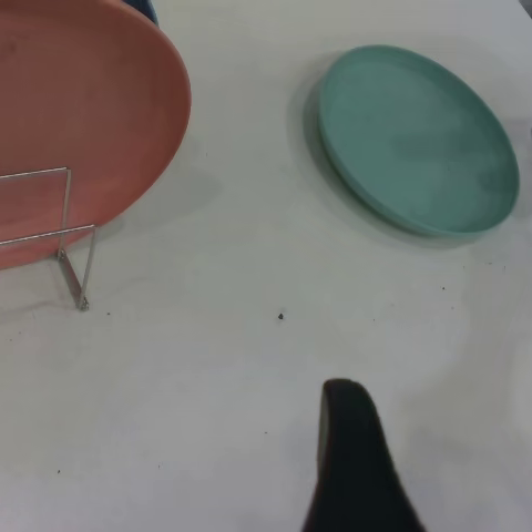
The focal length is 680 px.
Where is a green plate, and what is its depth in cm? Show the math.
Location: (413, 141)
Endpoints: (335, 63), (496, 224)
Size in pixels = sqrt((496 - 335)^2 + (224 - 63)^2) = 228 px
Physical size: about 19.4 cm
Distance from the camera = focal length * physical size / size in pixels = 680 * 19.4 / 228 = 57.9 cm
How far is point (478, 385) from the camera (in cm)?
50.9
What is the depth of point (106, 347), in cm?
41.6
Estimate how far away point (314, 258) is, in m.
0.507
